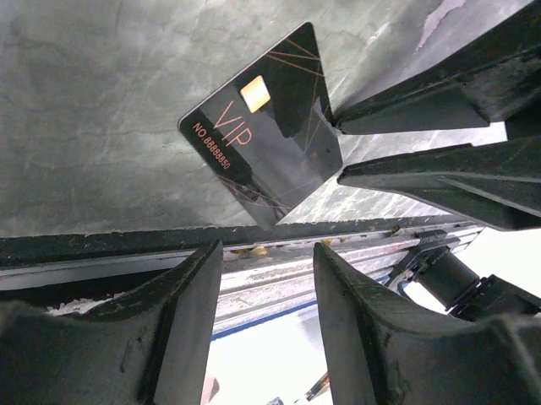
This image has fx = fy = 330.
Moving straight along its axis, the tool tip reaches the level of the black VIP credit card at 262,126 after 0.019 metres.
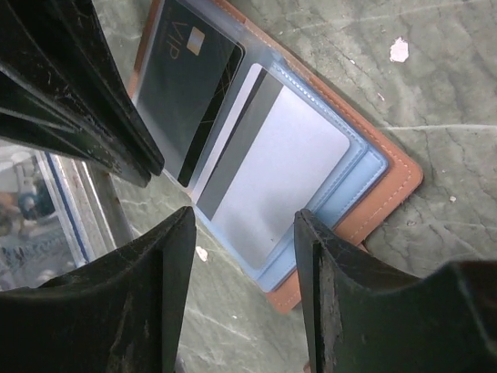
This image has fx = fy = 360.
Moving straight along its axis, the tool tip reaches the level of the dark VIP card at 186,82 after 0.065 metres.
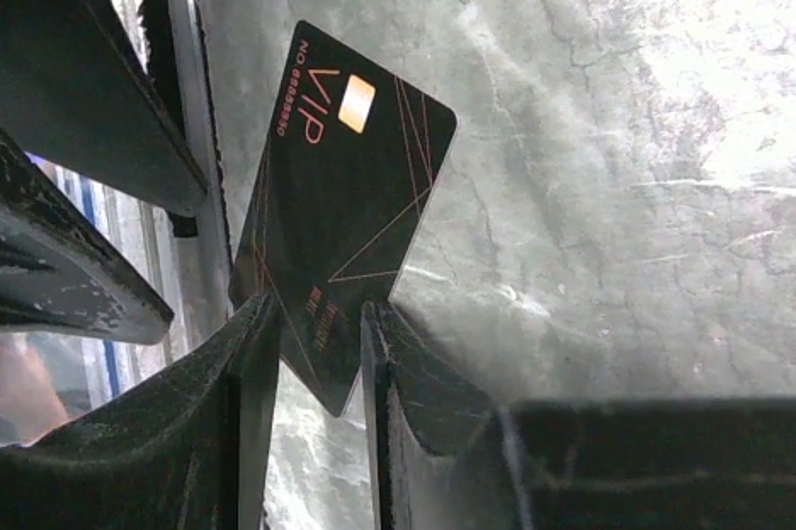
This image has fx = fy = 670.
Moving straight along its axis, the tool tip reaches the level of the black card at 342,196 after 0.023 metres.
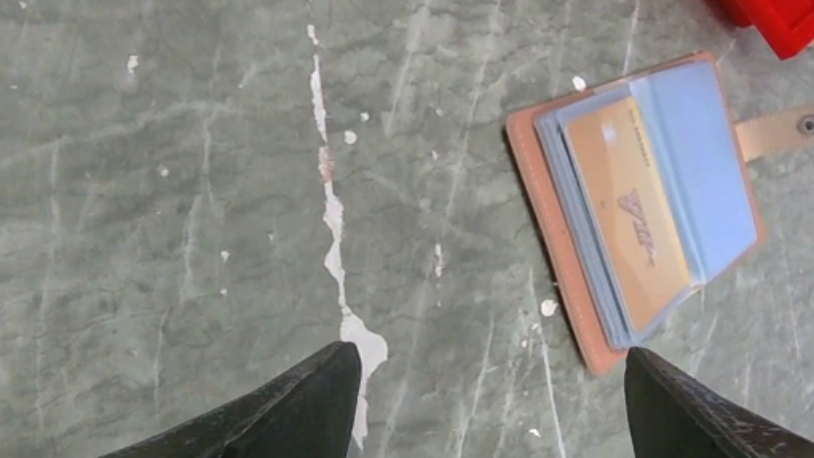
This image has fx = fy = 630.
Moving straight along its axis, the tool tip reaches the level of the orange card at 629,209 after 0.102 metres.
